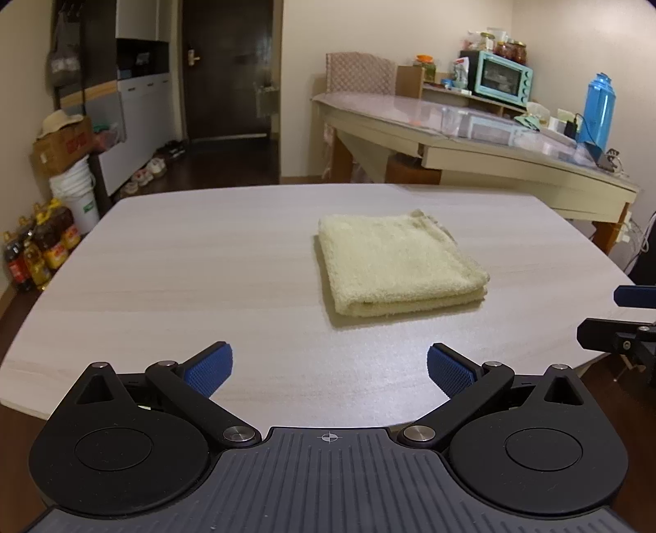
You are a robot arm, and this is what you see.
Q: depth of the surface at (398, 56) relative to the towel at (400, 267), how much more
In centimetres, please. Round it. Tell me briefly.
A: Just about 128 cm.
Q: depth of the surface at (274, 10) relative to the surface at (449, 213), how much more
In centimetres, please. Round it. Tell me briefly.
A: Just about 170 cm.
Q: depth of the surface at (470, 101) relative to the surface at (504, 166), how much more
In centimetres, please. Round it. Tell me briefly.
A: Just about 114 cm.
Q: depth of the surface at (376, 115) relative to the surface at (192, 229), how much more
In centimetres, please. Round it. Tell me briefly.
A: Just about 19 cm.
Q: Estimate how far the surface at (449, 213) lies from the towel at (400, 267) in the physical scene. In centimetres, please. Round it. Tell me briefly.
A: Straight line: 20 cm.
Q: what is distance between the surface at (376, 115) and the surface at (504, 166)
In centimetres, please. Round it. Tell me briefly.
A: About 28 cm apart.
